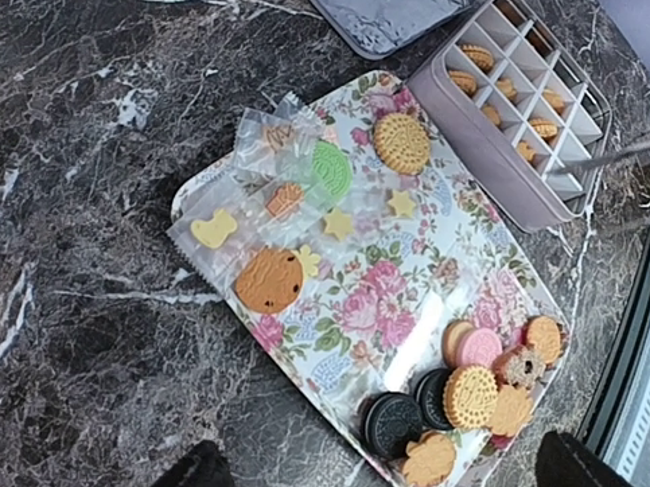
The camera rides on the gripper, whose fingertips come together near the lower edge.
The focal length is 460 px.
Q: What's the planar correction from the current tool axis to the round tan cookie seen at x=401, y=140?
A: right: 1.5 cm; up: 0.1 cm
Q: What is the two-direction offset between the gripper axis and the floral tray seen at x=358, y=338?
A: left: 1.5 cm; down: 10.6 cm
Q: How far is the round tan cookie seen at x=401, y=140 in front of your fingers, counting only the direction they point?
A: 28.0 cm
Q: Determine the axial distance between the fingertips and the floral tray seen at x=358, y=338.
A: 18.0 cm
